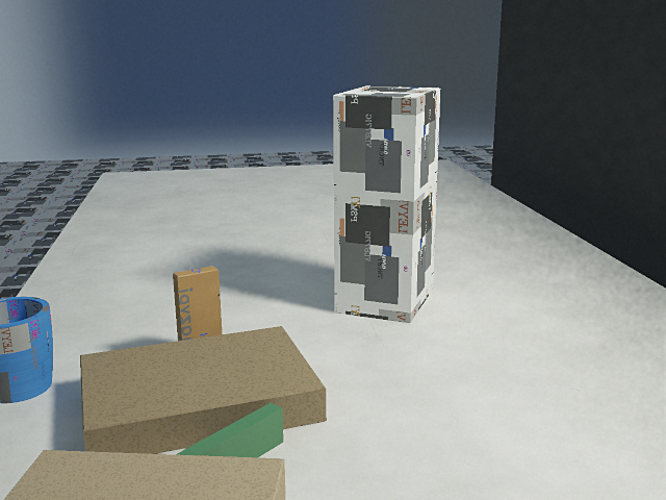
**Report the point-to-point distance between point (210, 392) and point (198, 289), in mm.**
105

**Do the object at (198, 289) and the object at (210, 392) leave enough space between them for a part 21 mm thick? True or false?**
False.

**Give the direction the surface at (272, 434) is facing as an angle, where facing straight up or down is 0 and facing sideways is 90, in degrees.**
90

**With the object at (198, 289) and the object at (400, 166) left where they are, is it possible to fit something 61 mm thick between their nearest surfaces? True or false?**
True.

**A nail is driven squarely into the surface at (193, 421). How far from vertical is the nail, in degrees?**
90

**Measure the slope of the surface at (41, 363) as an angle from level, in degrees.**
84

